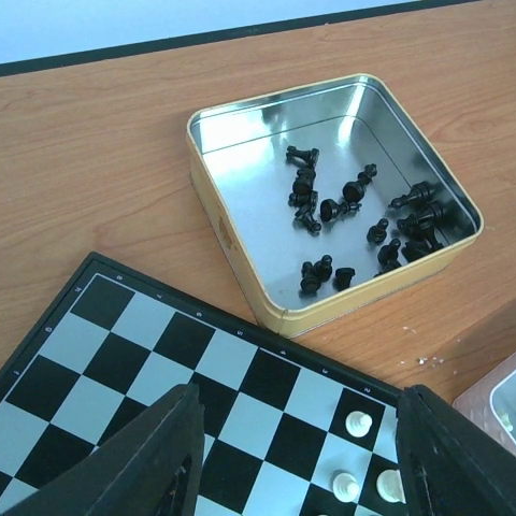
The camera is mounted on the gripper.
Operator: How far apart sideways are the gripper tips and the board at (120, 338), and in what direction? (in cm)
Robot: left 12.0
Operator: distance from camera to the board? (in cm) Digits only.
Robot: 28.0
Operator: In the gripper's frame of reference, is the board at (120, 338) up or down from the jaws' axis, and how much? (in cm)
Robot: down 9.4
